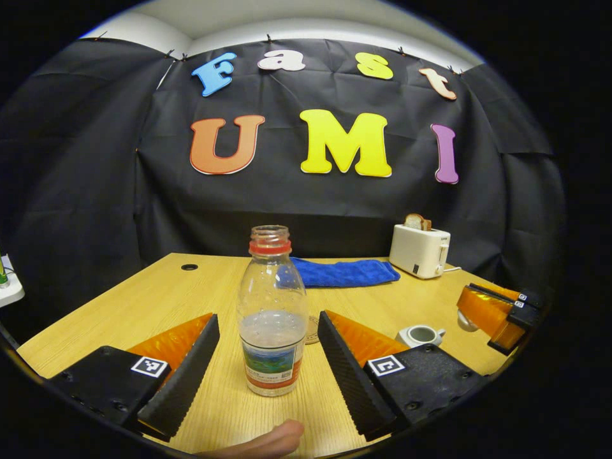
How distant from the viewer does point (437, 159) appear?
0.644 m

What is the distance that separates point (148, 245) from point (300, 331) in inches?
30.49

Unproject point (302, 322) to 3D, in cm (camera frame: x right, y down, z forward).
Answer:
(0.0, 8.2, 14.2)

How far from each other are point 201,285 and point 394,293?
0.479 meters

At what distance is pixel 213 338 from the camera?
112mm

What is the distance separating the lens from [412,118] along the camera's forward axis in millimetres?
638

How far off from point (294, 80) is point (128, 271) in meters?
1.099

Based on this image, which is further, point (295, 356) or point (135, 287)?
point (135, 287)

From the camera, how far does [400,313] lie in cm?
35.7

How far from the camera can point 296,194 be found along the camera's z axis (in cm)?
65.6

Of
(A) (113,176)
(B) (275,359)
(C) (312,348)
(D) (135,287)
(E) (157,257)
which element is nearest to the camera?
(B) (275,359)

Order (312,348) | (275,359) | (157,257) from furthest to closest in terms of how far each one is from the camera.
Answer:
(157,257), (312,348), (275,359)

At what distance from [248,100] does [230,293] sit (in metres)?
0.780

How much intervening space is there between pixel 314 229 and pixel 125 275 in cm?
74.3

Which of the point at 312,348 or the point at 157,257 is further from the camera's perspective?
the point at 157,257

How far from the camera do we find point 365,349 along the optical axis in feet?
0.306

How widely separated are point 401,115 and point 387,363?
2.998 ft

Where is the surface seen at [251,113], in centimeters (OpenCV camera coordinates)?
(-18.5, -50.1, 62.8)

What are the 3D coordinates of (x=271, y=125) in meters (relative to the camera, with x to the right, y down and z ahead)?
(-0.110, -0.426, 0.634)

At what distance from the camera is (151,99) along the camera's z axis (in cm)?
51.3

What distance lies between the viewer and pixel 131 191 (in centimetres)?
53.7

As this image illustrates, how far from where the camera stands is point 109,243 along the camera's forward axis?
45.1cm

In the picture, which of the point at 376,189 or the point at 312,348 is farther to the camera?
the point at 376,189
